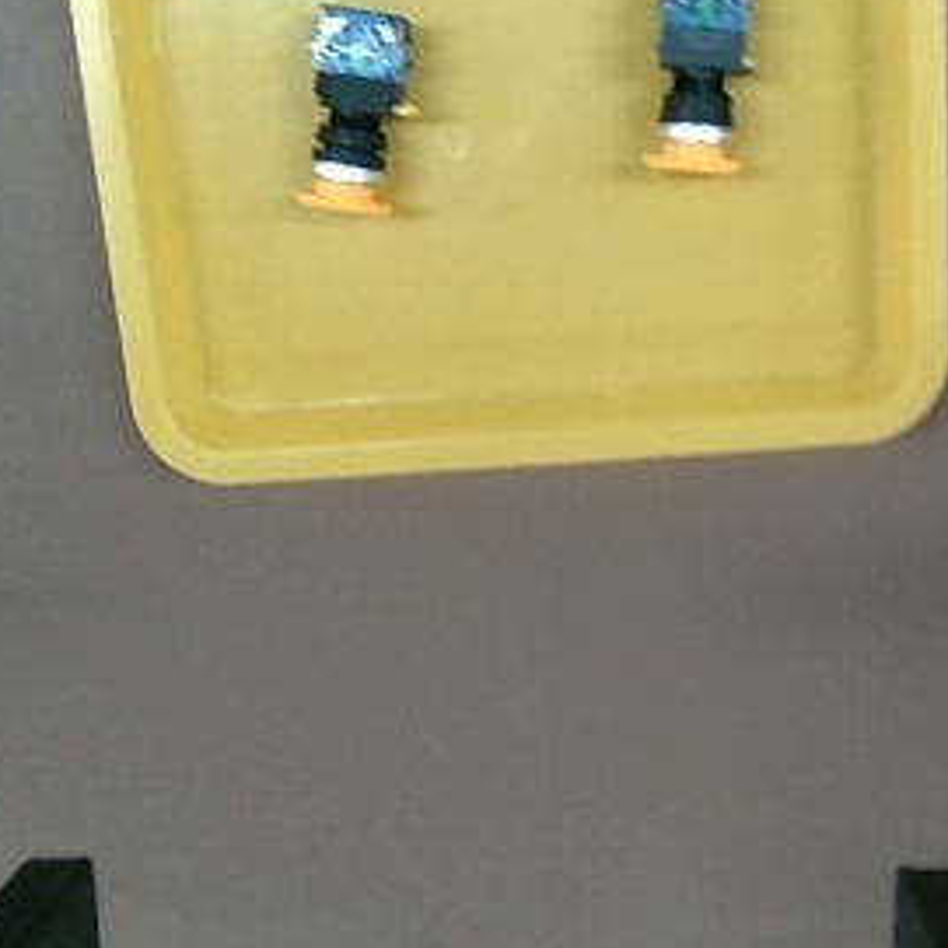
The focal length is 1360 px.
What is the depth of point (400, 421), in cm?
57.4
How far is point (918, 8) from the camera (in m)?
0.520
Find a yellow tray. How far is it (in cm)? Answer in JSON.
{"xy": [564, 302], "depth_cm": 57.3}
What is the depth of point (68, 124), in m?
0.558
